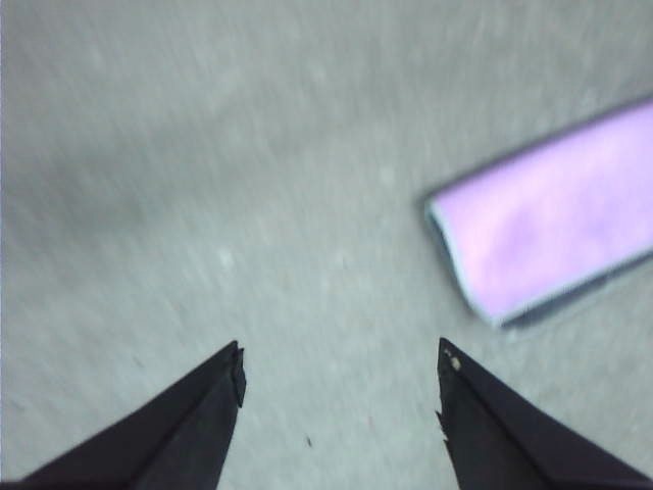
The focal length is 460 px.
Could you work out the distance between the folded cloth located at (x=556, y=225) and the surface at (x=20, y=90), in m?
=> Approximately 0.378 m.
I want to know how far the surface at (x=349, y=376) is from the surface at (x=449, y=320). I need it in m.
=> That's roughly 0.084 m.
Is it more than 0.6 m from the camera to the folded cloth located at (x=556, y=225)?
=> No
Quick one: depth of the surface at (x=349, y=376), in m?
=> 0.329 m from the camera.
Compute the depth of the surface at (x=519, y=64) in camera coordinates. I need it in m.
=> Roughly 0.357 m from the viewpoint.
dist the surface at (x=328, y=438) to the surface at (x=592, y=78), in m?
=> My estimate is 0.341 m.
